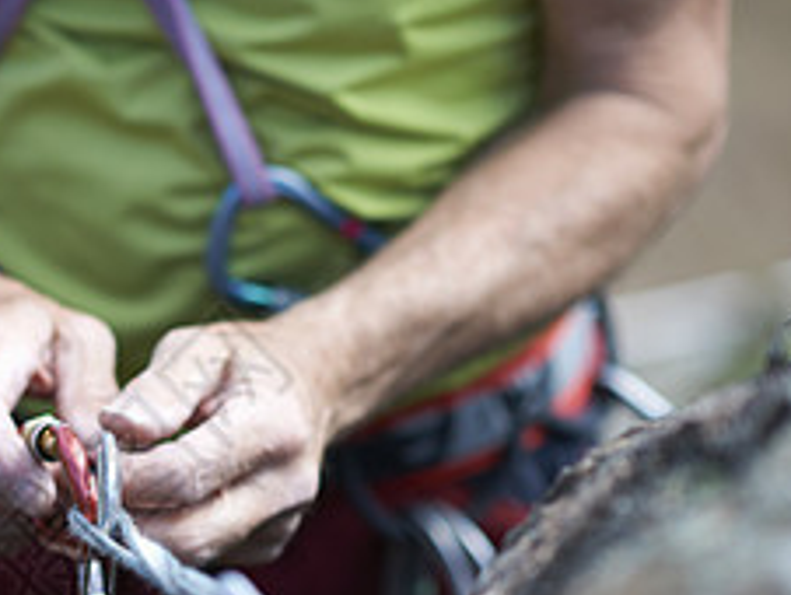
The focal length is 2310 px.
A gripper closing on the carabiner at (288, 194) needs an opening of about 5.8 cm.
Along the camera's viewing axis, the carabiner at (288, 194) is 100.8 cm out.
